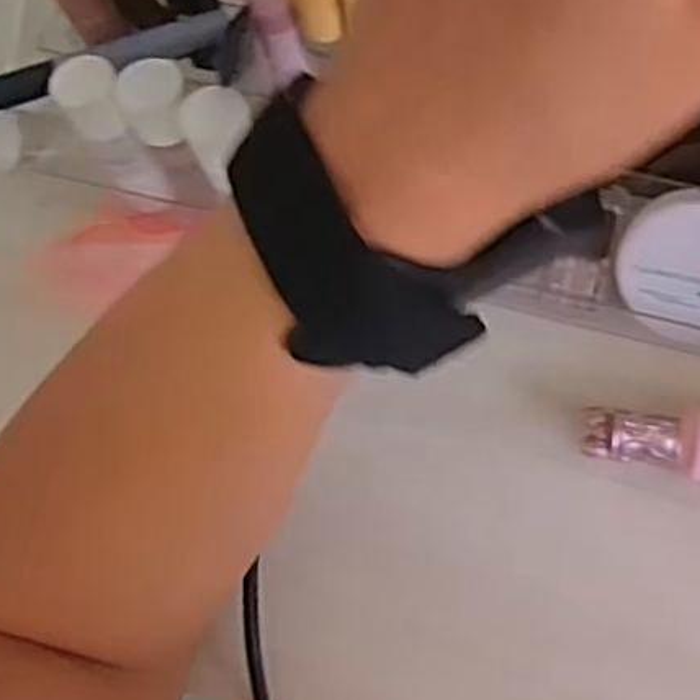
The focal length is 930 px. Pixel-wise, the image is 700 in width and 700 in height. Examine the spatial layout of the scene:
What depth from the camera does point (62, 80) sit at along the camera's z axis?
34.7 centimetres

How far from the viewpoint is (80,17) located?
1.203 feet

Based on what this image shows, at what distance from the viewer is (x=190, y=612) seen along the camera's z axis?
0.916 ft

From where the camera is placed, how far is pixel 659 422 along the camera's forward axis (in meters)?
0.32

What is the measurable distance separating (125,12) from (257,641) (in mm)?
251

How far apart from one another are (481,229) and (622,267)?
154 mm

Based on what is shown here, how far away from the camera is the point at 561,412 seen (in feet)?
1.19

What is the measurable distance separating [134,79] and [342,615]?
20.6 cm

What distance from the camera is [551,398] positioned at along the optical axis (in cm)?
36.4

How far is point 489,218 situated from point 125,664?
0.17 metres

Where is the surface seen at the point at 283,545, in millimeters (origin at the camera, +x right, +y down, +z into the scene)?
(-21, 66, 322)

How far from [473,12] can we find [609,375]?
234 millimetres

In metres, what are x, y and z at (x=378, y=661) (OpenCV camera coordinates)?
(0.012, 0.109, 0.330)

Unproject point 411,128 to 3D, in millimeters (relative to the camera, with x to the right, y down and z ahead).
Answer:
(12, -42, 173)

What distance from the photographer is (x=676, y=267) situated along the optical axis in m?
0.32

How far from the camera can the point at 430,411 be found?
351 mm

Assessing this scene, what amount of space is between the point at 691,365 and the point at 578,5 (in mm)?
239

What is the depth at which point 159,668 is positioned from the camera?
0.28 meters
